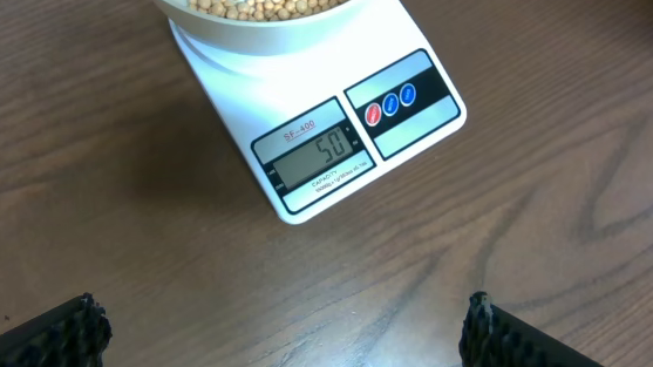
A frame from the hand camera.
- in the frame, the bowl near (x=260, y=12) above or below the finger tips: above
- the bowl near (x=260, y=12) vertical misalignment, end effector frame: up by 2.7 inches
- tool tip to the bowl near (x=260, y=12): 7.9 inches
